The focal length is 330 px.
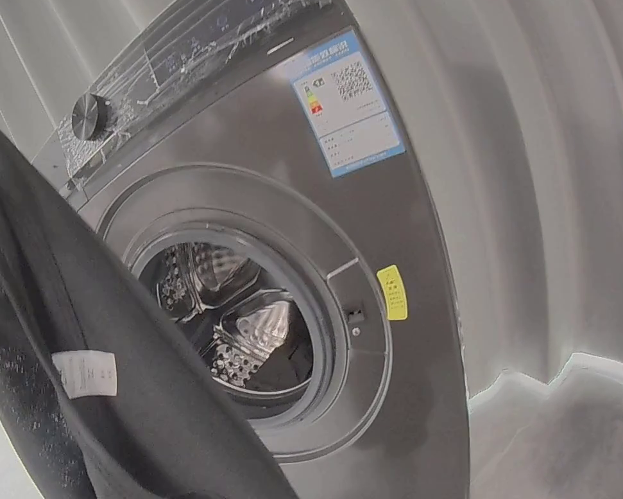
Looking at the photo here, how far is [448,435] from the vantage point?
0.354 meters

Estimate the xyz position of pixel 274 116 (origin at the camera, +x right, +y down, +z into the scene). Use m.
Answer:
(-0.029, -0.123, 0.312)

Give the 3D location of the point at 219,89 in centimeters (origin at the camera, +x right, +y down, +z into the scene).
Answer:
(-7.9, -15.7, 31.3)

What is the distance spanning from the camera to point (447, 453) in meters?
0.361

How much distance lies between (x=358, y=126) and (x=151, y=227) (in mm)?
269

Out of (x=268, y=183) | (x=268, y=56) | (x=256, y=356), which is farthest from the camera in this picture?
(x=256, y=356)

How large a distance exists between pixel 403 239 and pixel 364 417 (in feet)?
0.727

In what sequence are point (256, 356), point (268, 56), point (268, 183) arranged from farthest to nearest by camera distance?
point (256, 356)
point (268, 183)
point (268, 56)

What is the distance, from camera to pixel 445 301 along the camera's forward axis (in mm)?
319

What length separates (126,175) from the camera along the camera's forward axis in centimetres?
37.0

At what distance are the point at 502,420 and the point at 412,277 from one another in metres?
0.605

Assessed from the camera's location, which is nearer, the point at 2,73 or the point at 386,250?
the point at 386,250

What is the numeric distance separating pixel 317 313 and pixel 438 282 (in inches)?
4.98

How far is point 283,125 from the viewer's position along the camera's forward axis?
0.312 metres

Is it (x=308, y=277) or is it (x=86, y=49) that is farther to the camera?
(x=86, y=49)

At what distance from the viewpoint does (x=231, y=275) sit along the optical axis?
28.56 inches

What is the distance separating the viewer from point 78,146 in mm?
367

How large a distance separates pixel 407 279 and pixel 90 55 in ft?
3.197

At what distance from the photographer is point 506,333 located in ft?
2.559

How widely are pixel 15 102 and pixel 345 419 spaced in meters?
1.300

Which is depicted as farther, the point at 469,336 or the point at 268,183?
the point at 469,336

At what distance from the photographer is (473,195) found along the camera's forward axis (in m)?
0.721

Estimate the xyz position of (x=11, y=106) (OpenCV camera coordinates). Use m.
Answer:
(-0.925, -0.560, 0.820)
